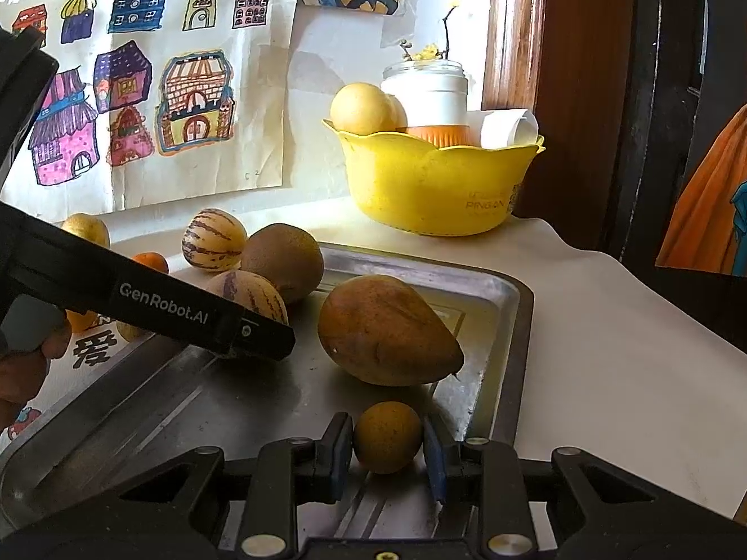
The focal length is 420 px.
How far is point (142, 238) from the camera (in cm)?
36.5
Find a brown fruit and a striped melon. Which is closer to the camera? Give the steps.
Brown fruit: pixel (378, 330), depth ≈ 18.3 cm
Striped melon: pixel (215, 238), depth ≈ 28.8 cm
Comparison: 18.3 < 28.8
Closer: brown fruit
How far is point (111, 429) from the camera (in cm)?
16.8
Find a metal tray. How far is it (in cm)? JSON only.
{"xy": [165, 398], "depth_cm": 19.1}
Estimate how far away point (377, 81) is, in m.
0.433
